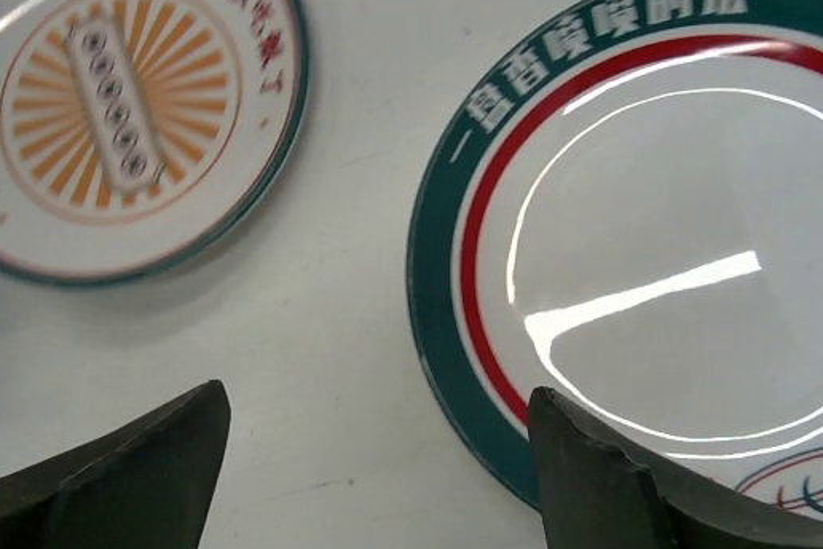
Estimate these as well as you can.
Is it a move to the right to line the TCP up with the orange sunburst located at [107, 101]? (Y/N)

N

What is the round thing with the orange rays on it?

It is a white plate with a dark green edge and a printed design.

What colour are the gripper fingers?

Black or dark grey

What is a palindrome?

A palindrome is a word or phrase that reads the same forwards and backwards, such as "level".

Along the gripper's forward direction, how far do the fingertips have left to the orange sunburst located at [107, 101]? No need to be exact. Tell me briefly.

22 cm ahead.

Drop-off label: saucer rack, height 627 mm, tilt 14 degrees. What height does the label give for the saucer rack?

627 mm

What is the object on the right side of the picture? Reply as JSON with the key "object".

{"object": "plate"}

